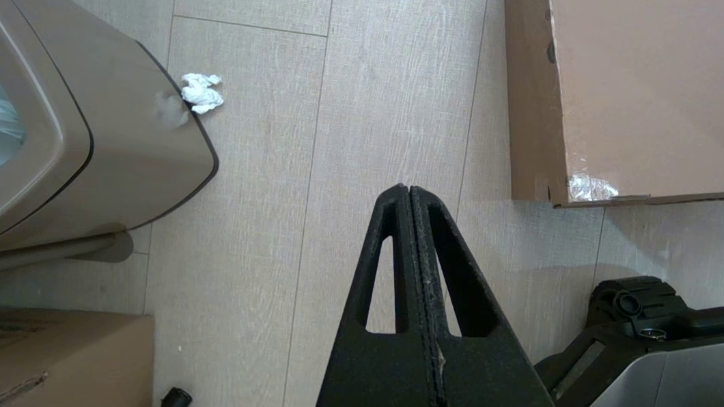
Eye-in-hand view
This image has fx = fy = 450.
1. distance camera the spot at pixel (670,78)
Answer in millimeters. Just the number.
472
2. Where along the depth axis is point (167,218), counting from the camera (millimeters)? Just the number.
650
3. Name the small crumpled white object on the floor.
A crumpled tissue
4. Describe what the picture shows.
A black two-fingered gripper points over a light wood-look floor with a crumpled white tissue beside a beige bin, cardboard boxes at two corners, and black and grey equipment at the lower right.
